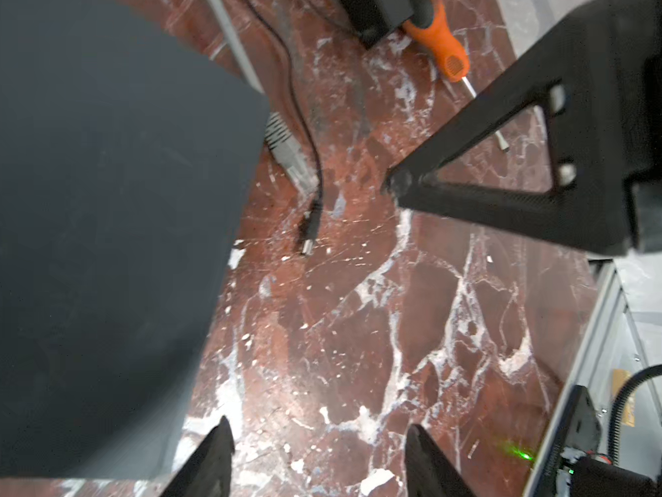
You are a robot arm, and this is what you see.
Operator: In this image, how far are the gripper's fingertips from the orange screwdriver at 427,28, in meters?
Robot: Distance from the claw tips to the orange screwdriver at 427,28 is estimated at 0.280 m.
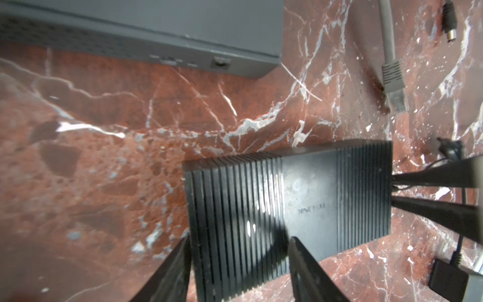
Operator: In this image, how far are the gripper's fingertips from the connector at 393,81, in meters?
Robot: Distance from the claw tips to the connector at 393,81 is estimated at 0.169 m.
